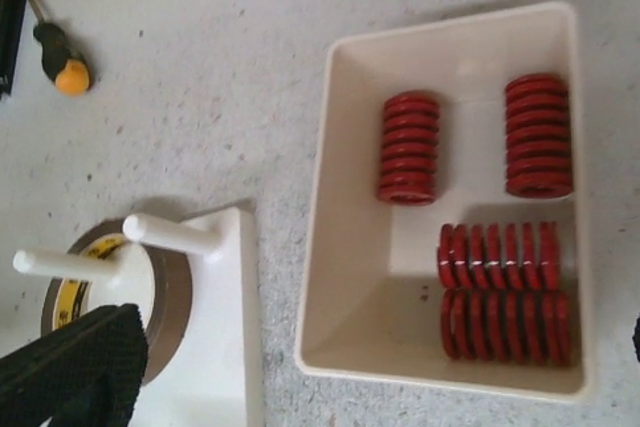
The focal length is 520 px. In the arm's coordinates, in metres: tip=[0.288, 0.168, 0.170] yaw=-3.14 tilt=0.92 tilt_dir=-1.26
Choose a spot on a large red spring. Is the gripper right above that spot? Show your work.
Large red spring: pixel (537, 127)
Where the gripper would land: (505, 345)
Gap right in the image ≈ 0.022 m
Gap up in the image ≈ 0.090 m
Image right, in the arm's axes = (cos(yaw), sin(yaw)) = (cos(-3.14), sin(-3.14)) = (-1.000, -0.002)
Image up, in the arm's axes = (-sin(yaw), cos(yaw)) = (0.002, -1.000)
Move = gap right × image right + gap up × image up = 0.022 × (-1.000, -0.002) + 0.090 × (0.002, -1.000) = (-0.022, -0.090) m
Target = tip + move = (0.288, 0.168) + (-0.022, -0.090) = (0.266, 0.078) m
Length of the move = √((-0.022)² + (-0.090)²) = 0.093 m
Lined up (within 0.02 m)? 0.093 ≥ 0.02, so no
